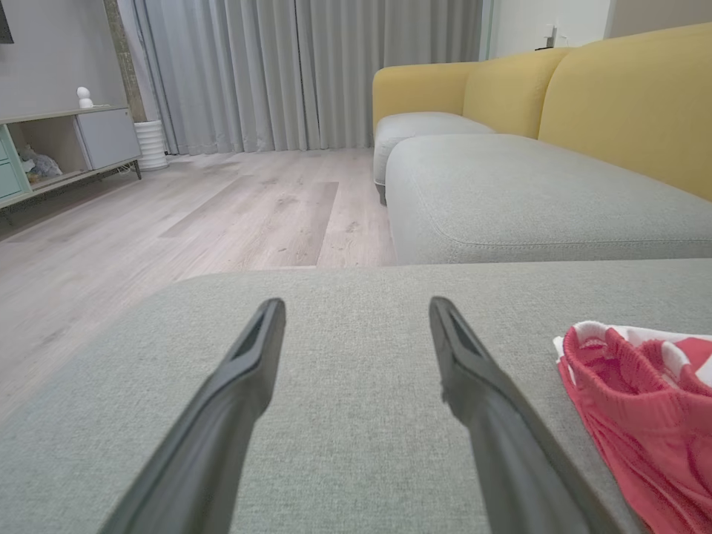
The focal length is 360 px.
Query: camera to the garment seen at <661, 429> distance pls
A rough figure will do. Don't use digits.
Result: Fourteen centimetres.
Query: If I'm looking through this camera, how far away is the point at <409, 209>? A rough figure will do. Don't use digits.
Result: Eighty-one centimetres.
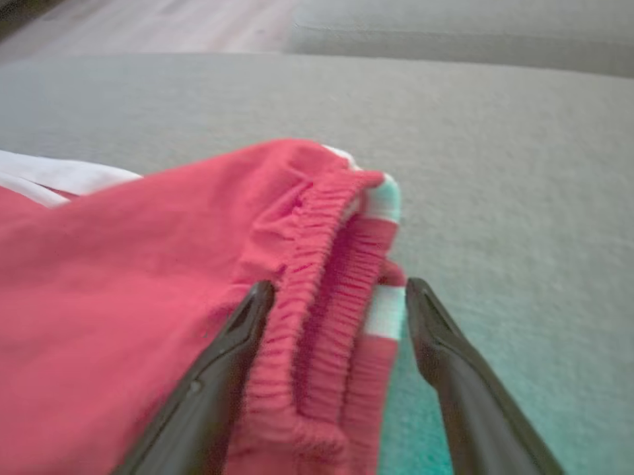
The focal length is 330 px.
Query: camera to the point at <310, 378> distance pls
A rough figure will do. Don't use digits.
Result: Nine centimetres.
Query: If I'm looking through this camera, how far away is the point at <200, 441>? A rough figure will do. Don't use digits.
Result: Six centimetres.
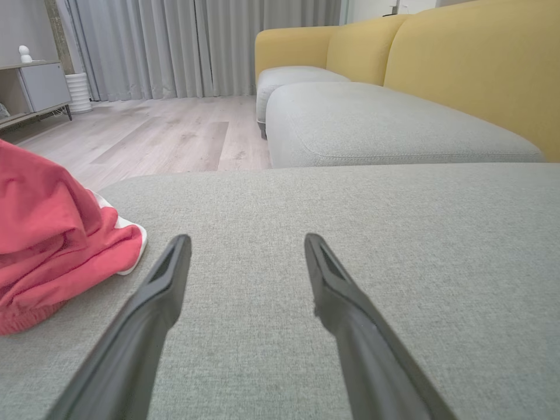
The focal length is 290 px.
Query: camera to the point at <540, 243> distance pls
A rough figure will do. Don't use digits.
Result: Twenty-six centimetres.
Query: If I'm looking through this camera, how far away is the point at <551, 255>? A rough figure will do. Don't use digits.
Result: Twenty-five centimetres.
